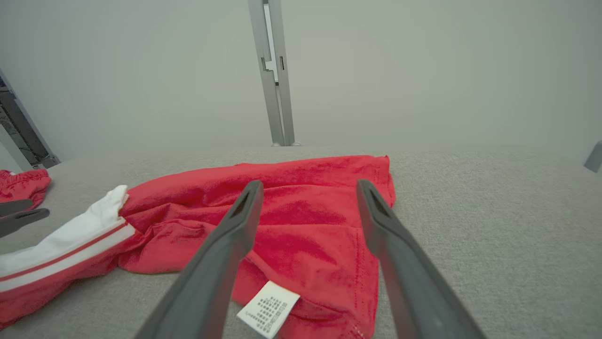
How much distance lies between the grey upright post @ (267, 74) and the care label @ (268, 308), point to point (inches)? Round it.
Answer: 26 inches.
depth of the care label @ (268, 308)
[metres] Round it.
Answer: 0.15 metres.
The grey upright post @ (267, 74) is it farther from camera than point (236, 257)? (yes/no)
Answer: Yes.
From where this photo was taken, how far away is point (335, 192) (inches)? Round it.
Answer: 10 inches.
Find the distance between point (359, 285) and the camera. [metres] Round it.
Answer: 0.17 metres.
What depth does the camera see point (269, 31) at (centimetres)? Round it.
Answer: 62 centimetres.
